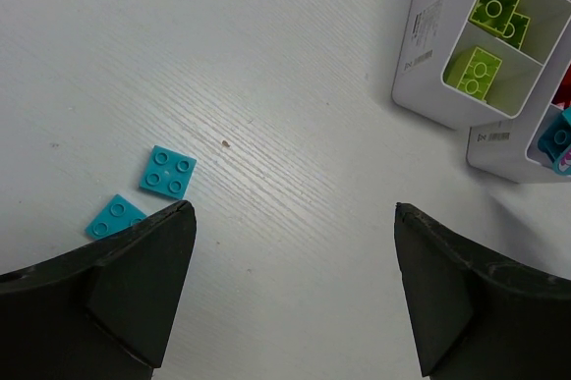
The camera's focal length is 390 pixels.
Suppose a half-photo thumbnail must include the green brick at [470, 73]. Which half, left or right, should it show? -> right
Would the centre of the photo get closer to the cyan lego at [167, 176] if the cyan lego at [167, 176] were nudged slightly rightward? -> yes
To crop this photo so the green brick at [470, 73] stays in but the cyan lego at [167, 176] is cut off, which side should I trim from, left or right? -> left
